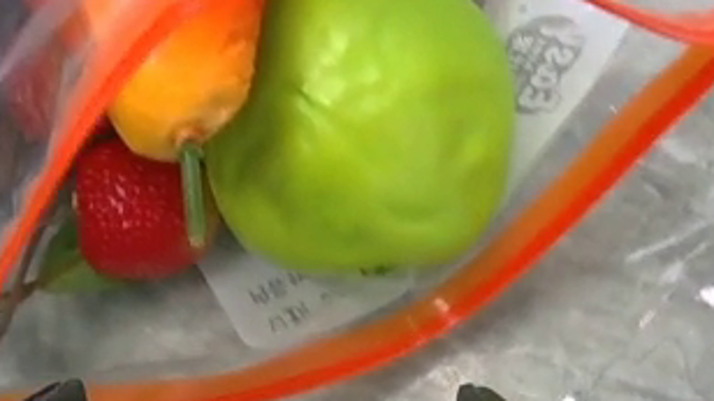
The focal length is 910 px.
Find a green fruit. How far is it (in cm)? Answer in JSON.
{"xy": [365, 156], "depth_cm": 18.9}
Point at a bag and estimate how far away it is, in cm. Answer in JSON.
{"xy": [66, 12], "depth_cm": 17.6}
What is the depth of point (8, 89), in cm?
18.6
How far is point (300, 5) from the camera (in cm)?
18.7
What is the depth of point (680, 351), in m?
0.242
